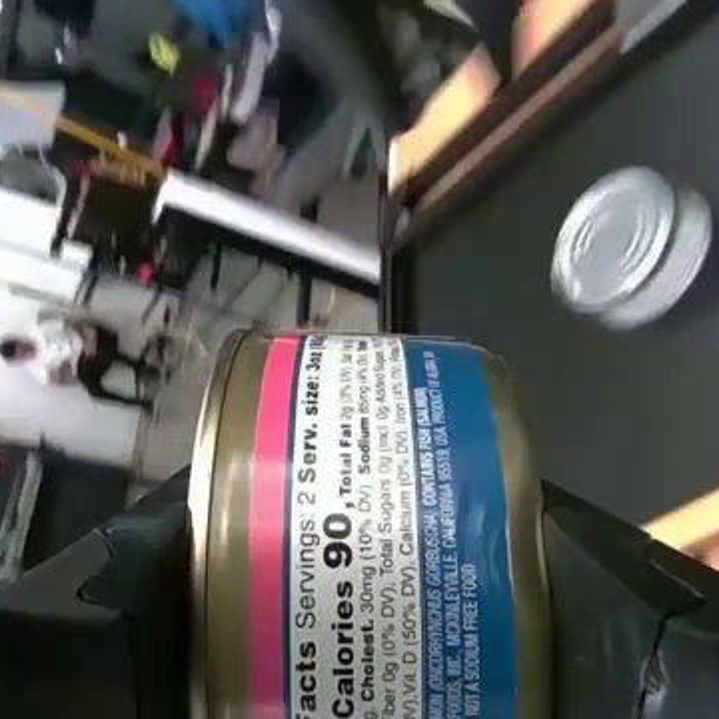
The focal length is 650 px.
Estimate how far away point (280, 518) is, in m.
0.08
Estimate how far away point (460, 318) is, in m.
0.56
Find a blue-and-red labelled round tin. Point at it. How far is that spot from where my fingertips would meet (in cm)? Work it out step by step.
Where the fingertips would meet: at (361, 478), depth ≈ 11.0 cm
Blue-and-red labelled round tin: at (372, 592), depth ≈ 7.4 cm
Ahead = object depth - fingertip depth = 7.4 - 11.0 = -3.6 cm
Right of the fingertips ≈ -0.2 cm
Down from the fingertips ≈ 0.7 cm
Distance = √(ahead² + right² + down²) = √((-3.6)² + (-0.2)² + 0.7²) = 3.7 cm
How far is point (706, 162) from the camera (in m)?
0.37
